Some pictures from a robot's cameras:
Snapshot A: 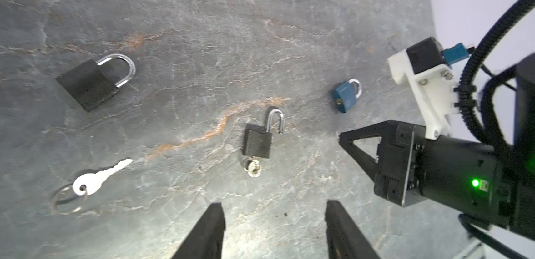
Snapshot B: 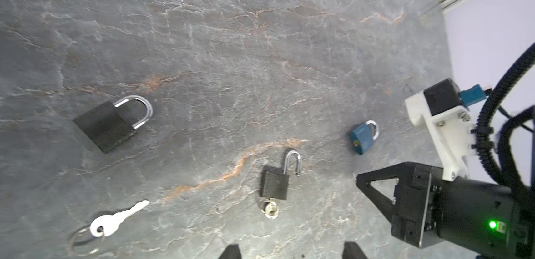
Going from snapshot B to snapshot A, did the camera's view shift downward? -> yes
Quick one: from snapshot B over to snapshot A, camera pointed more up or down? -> down
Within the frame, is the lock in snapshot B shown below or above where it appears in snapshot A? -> below
